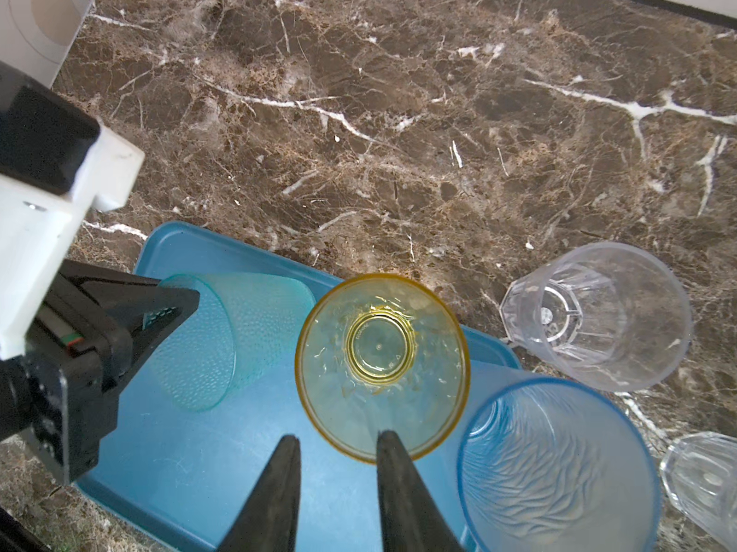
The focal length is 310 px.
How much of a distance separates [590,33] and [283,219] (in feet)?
1.106

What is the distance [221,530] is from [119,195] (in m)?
0.299

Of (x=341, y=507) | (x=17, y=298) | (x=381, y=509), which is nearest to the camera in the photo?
(x=381, y=509)

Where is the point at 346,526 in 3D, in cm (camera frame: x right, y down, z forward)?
(-2.1, 20.6, 27.3)

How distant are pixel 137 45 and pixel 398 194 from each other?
1.160ft

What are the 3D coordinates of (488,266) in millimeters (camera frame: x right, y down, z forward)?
(107, -9, 296)

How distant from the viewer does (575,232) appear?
29.6 centimetres

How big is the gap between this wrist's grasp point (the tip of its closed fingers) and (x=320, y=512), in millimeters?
236

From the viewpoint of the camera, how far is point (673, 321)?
20.5cm

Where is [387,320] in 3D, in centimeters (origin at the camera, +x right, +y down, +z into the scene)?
(0.8, 2.1, 15.6)

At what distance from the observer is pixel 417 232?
0.989ft

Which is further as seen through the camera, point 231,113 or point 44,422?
point 231,113

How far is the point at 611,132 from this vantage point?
303 mm

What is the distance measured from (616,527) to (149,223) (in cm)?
41.8

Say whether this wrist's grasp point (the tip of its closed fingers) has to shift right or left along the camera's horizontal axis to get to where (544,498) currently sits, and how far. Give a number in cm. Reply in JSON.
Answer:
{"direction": "right", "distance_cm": 10.8}

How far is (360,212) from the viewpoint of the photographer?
0.306 meters

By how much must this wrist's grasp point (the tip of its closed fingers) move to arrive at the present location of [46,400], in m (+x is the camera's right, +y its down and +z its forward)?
(-0.118, -0.003, 0.018)

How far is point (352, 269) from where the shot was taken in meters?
0.301

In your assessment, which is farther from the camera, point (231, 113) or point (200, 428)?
point (231, 113)

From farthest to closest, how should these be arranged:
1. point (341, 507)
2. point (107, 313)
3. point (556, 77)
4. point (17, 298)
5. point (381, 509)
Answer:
point (556, 77) > point (341, 507) > point (107, 313) > point (17, 298) > point (381, 509)

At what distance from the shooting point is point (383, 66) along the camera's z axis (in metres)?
0.320

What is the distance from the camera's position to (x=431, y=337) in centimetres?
15.3

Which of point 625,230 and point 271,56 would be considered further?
point 271,56

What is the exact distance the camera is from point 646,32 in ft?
1.018

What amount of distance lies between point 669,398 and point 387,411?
27.3cm

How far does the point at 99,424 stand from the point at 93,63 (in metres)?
0.427

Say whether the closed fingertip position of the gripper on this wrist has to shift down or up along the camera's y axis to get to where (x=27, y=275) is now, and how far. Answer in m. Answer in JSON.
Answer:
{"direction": "up", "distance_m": 0.050}
